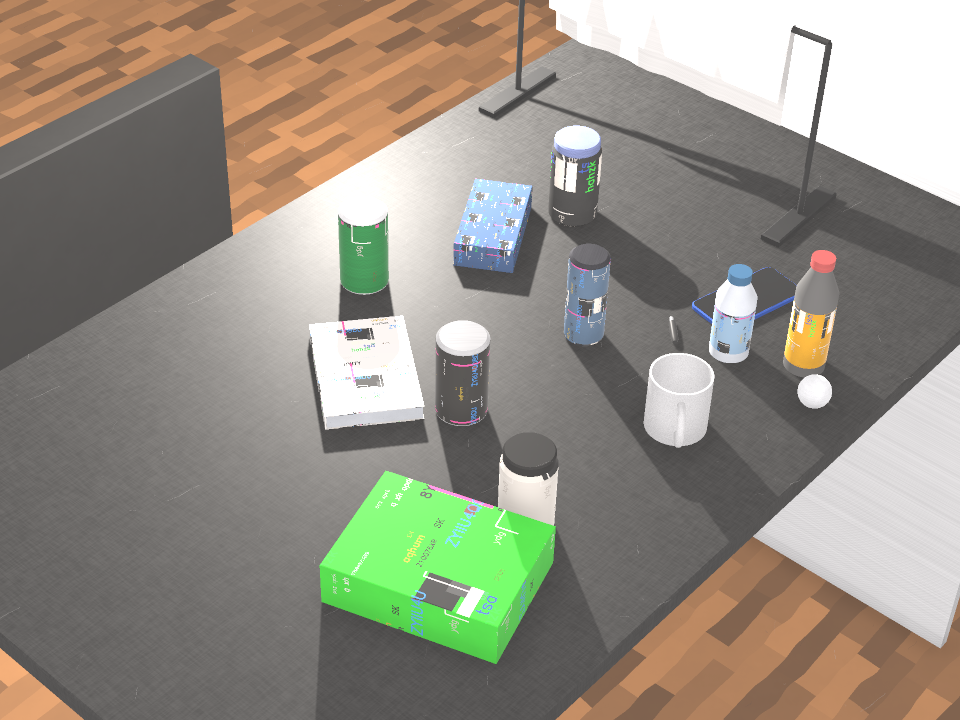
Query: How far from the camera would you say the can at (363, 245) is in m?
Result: 2.32 m
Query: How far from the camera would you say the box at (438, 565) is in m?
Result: 1.92 m
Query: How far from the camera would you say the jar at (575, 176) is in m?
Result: 2.44 m
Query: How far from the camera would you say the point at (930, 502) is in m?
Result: 2.89 m
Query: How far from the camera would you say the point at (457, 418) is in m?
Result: 2.17 m
